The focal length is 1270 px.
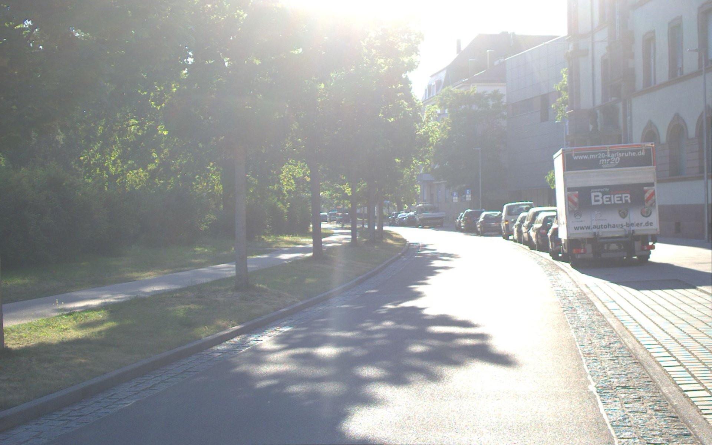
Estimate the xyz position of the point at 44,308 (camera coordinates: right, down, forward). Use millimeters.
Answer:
(-4667, 1363, 19192)

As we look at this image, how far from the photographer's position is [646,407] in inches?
388

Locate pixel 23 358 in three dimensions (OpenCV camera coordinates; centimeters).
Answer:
(-326, 138, 1257)

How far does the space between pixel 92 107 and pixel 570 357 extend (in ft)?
18.4

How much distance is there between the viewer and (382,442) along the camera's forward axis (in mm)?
8325

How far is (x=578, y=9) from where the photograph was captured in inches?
2799

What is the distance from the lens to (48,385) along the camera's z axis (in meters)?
11.1

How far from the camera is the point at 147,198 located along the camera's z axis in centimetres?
4502

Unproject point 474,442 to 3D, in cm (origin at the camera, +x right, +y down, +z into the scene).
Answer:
(79, 146, 828)

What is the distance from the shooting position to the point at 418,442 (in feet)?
27.3

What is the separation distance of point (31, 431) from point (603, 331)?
8834 millimetres

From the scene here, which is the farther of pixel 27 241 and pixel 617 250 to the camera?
pixel 617 250

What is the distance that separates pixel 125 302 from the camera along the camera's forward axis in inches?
809

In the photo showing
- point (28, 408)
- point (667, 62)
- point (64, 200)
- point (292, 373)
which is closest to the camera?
point (28, 408)

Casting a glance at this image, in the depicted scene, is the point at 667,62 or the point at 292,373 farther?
the point at 667,62

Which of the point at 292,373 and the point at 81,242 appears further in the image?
the point at 81,242

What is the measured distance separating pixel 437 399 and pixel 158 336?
597 centimetres

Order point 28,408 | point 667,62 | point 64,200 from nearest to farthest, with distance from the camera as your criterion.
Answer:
point 28,408
point 64,200
point 667,62

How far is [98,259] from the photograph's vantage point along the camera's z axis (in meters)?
33.2

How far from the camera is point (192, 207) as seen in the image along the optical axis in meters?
45.8

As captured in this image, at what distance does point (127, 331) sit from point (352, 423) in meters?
7.34

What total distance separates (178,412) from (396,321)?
8225 mm

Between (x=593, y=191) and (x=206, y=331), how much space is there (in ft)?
58.6
